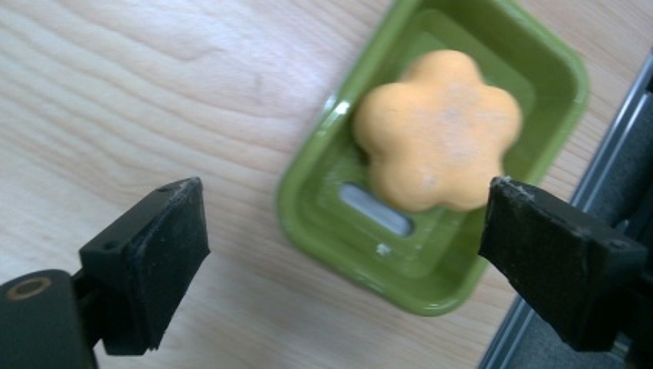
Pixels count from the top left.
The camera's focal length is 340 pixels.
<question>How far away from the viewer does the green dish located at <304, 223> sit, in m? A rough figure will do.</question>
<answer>~0.14 m</answer>
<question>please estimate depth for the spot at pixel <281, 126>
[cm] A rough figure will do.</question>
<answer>~16 cm</answer>
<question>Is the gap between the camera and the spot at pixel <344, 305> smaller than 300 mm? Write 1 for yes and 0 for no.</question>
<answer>1</answer>
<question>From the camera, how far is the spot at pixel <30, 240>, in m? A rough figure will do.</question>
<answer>~0.15 m</answer>
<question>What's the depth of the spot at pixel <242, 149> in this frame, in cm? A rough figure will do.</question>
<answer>~16 cm</answer>
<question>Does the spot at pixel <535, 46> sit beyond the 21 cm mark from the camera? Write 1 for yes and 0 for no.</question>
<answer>0</answer>
